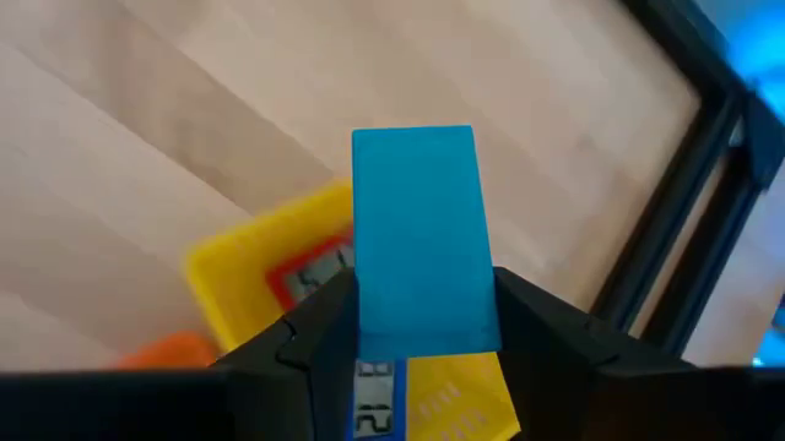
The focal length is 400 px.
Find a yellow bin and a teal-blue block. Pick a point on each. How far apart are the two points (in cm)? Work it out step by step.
Yellow bin: pixel (459, 404), depth ≈ 22.4 cm
Teal-blue block: pixel (423, 268), depth ≈ 9.7 cm
Gap in the image plane ≈ 9.8 cm
Depth gap = 22.4 - 9.7 = 12.7 cm
Total distance = sqrt(gap in the image plane^2 + depth gap^2) = sqrt(9.8^2 + 12.7^2) = 16.0 cm
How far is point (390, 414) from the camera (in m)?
0.208
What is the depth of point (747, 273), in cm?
32.6
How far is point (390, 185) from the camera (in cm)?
10.4
